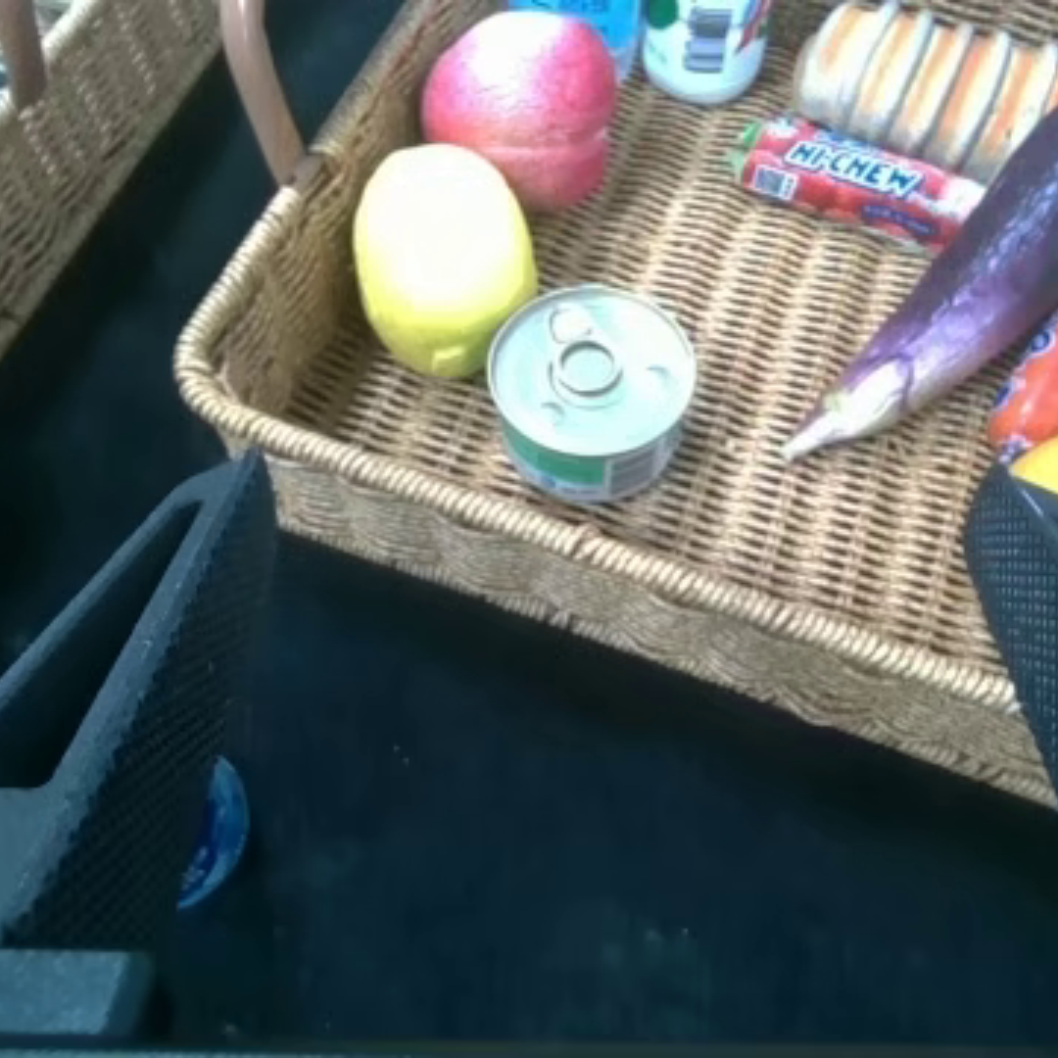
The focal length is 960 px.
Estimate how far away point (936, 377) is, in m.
0.32
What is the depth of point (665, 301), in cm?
36.7
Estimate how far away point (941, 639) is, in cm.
31.2
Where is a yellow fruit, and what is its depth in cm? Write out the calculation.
Pixel: (442, 233)
Endpoints: (425, 148), (463, 374)
Size in pixels = √((463 - 425)² + (374 - 148)²) = 229 px
Actual size ≈ 7.7 cm
Depth = focal length · actual size / size in pixels = 960 · 7.7 / 229 = 32.3 cm
